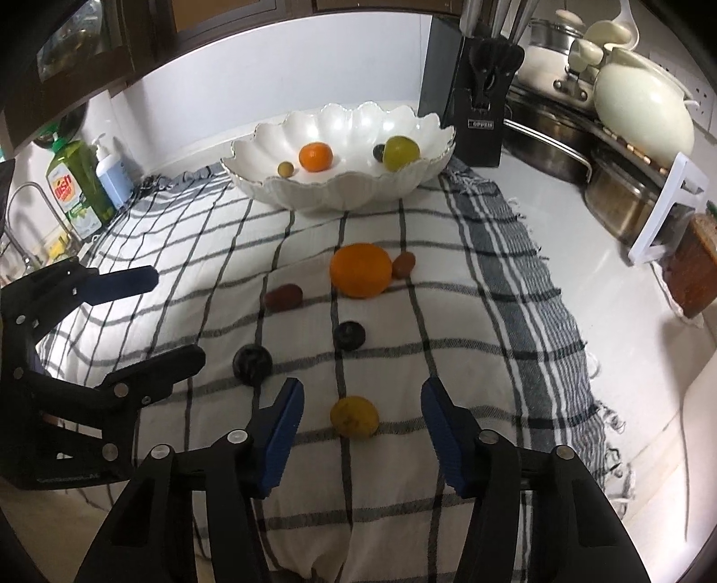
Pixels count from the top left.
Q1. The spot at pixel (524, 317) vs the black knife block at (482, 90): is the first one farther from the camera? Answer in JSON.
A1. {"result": false}

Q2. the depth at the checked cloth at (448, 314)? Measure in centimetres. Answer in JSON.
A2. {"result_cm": 20.1}

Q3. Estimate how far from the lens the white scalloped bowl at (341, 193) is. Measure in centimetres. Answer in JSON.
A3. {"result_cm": 22.2}

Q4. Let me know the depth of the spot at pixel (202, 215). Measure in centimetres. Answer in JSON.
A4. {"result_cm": 31.8}

